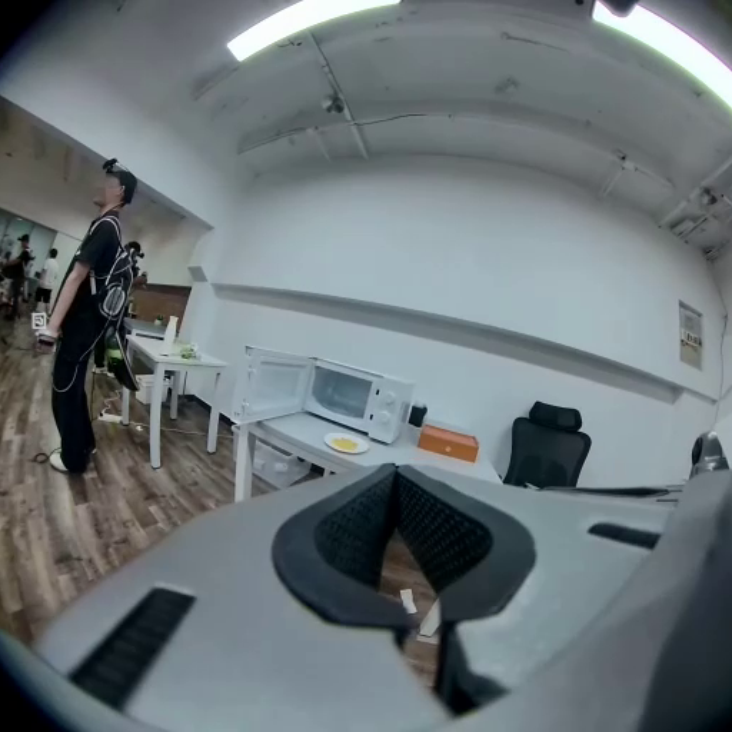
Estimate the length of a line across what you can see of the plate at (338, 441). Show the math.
Actual span ≈ 15.1 cm
Edge pixels: (324, 441), (367, 445)
Span in the image = √((367 - 324)² + (445 - 441)²) = 43 px
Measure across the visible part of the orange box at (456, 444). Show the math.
Actual span ≈ 24.5 cm
Edge pixels: (421, 436), (478, 450)
Span in the image = √((478 - 421)² + (450 - 436)²) = 59 px
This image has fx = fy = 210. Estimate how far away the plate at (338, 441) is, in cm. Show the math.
Distance = focal length × actual span / span in the image = 210 × 15.1 / 43 = 73.7 cm
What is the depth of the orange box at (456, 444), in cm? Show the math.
Distance = focal length × actual span / span in the image = 210 × 24.5 / 59 = 87.2 cm
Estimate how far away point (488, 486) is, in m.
0.08
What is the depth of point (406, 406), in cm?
99.2
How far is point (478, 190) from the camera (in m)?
1.50
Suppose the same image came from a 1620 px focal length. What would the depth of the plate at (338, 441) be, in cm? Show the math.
Distance = focal length × actual span / span in the image = 1620 × 15.1 / 43 = 568.9 cm
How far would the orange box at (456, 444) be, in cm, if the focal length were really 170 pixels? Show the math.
Distance = focal length × actual span / span in the image = 170 × 24.5 / 59 = 70.6 cm
